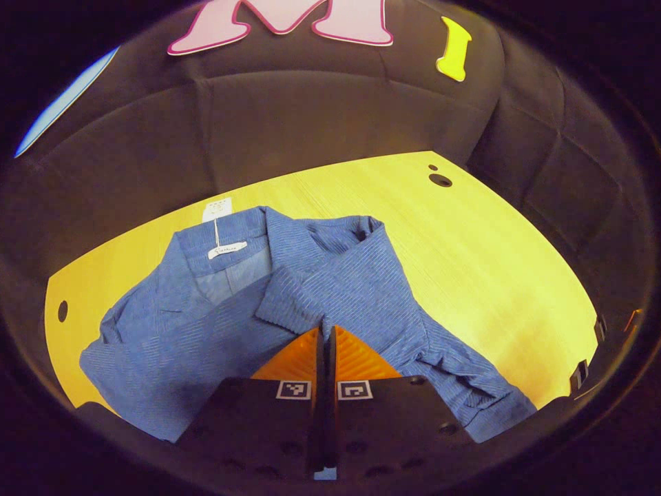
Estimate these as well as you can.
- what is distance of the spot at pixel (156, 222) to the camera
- 12.9in
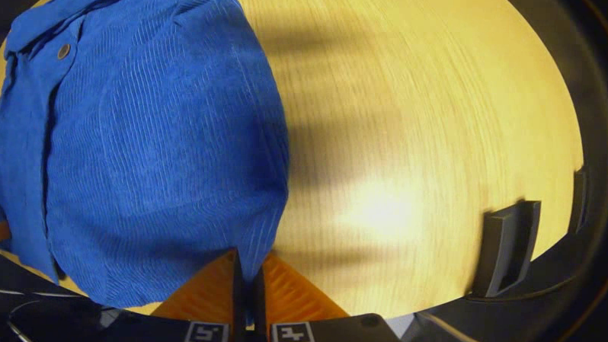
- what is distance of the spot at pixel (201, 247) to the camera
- 5.0in
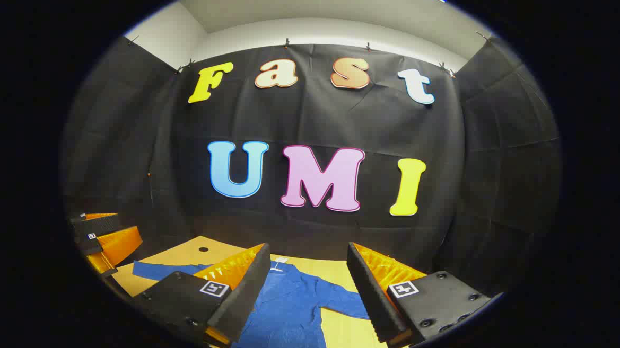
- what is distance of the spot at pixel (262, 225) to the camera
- 31.4in
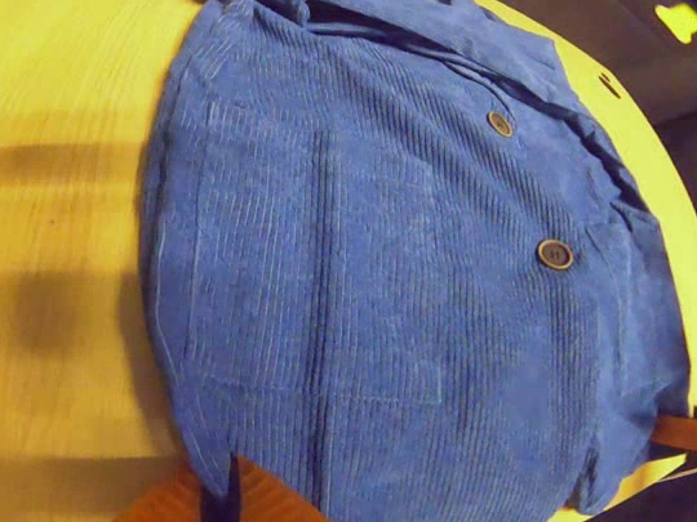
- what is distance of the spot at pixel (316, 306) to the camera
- 6.4in
